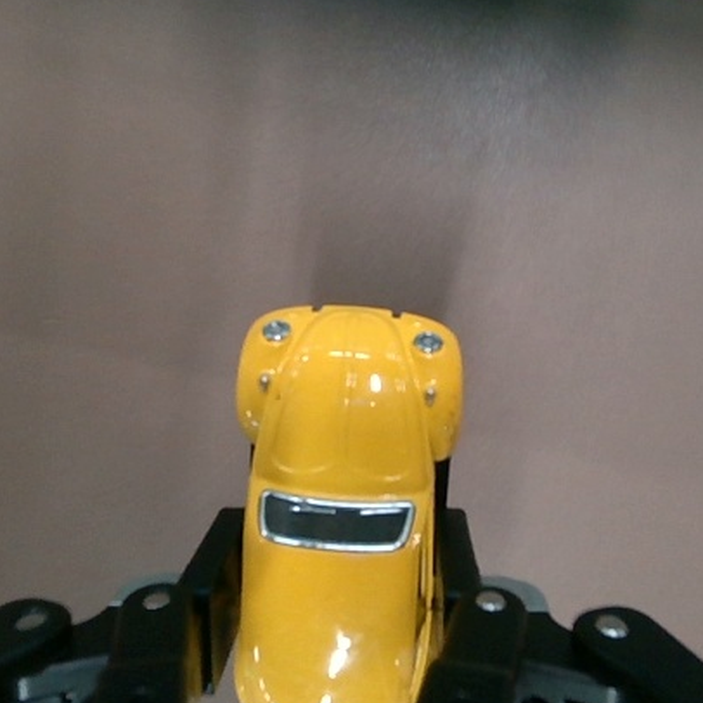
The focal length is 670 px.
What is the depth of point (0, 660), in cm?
9.9
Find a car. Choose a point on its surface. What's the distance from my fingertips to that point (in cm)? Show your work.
Where the fingertips would meet: at (340, 571), depth ~ 16.4 cm
Car: at (350, 482), depth ~ 13.3 cm
Ahead = object depth - fingertip depth = 13.3 - 16.4 = -3.1 cm
Right of the fingertips ~ 0.4 cm
Down from the fingertips ~ -3.0 cm
Straight-line distance = sqrt(ahead**2 + right**2 + down**2) = sqrt((-3.1)**2 + 0.4**2 + (-3.0)**2) = 4.3 cm
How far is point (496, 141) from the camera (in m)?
0.23
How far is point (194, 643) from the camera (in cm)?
11.2
